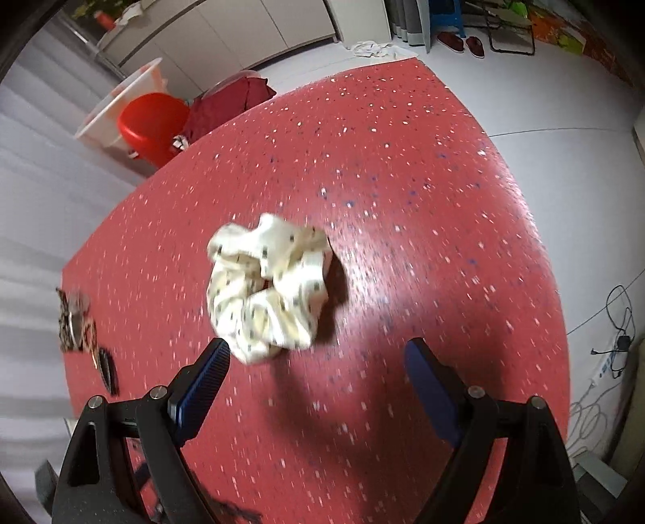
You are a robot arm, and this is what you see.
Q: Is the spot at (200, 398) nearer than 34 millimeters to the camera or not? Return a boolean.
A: false
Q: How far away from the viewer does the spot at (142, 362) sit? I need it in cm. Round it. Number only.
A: 20
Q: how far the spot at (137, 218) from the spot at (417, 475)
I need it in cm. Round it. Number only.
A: 37
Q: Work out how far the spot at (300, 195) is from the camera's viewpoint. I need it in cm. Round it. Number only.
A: 17
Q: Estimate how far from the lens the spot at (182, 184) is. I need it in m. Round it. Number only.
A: 0.22
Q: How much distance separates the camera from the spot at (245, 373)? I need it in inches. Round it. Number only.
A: 6
